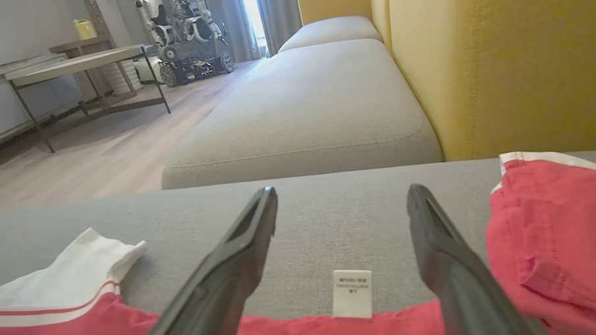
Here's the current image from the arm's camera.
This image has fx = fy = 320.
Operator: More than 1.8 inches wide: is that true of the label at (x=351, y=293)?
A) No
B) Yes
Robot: A) No
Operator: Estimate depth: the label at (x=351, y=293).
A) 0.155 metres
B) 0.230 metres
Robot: B) 0.230 metres
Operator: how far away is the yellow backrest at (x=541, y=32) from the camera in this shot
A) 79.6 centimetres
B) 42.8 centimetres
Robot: B) 42.8 centimetres
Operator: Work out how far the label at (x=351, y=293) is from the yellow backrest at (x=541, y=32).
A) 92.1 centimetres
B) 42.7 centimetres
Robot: B) 42.7 centimetres
